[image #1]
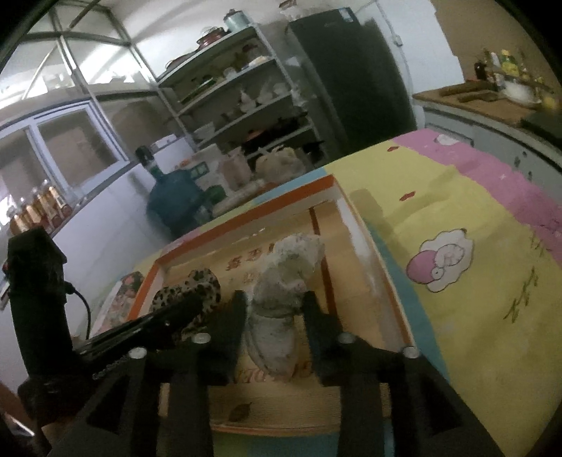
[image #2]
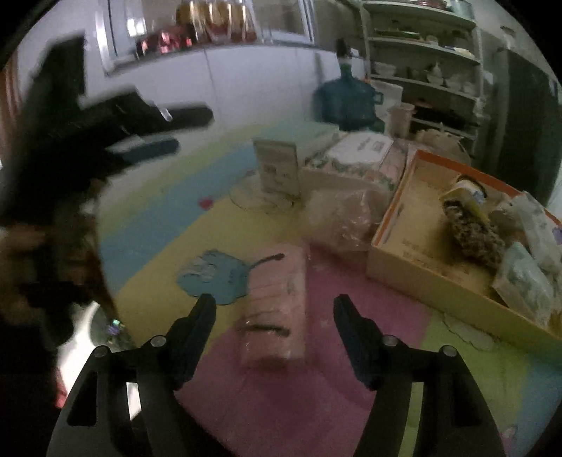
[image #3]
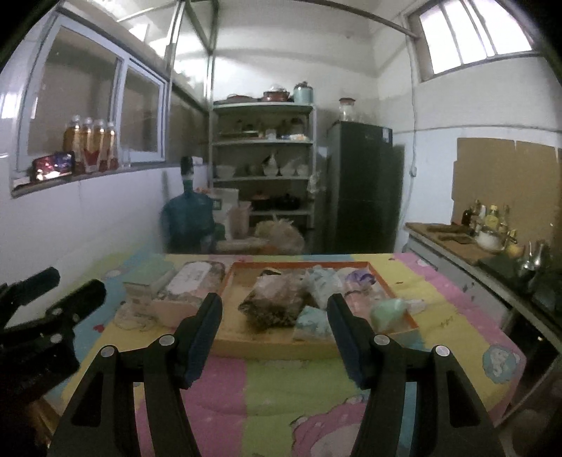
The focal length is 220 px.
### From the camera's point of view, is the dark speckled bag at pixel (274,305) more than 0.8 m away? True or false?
False.

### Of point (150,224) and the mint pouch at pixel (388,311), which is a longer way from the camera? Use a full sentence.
When point (150,224) and the mint pouch at pixel (388,311) are compared by camera distance, the farther is point (150,224).

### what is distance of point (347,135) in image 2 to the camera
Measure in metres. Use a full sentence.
The camera's distance to point (347,135) in image 2 comes out to 0.235 m.

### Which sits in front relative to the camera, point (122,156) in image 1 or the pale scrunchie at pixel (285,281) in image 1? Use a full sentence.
Point (122,156) in image 1 and the pale scrunchie at pixel (285,281) in image 1 differ in depth, and the closer of them is the pale scrunchie at pixel (285,281) in image 1.

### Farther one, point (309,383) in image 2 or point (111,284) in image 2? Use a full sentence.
Between point (309,383) in image 2 and point (111,284) in image 2, the object deeper in the scene is point (111,284) in image 2.

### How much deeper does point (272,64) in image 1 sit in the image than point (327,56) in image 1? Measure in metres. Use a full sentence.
The depth gap between point (327,56) in image 1 and the farther point (272,64) in image 1 is 0.339 m.

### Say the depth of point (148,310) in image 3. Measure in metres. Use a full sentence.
In camera coordinates, point (148,310) in image 3 has a depth of 0.304 m.

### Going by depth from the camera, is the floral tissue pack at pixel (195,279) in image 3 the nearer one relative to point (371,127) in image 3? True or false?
True.

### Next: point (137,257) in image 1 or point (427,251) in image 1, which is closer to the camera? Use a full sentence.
Of point (137,257) in image 1 and point (427,251) in image 1, the camera is closer to point (427,251) in image 1.

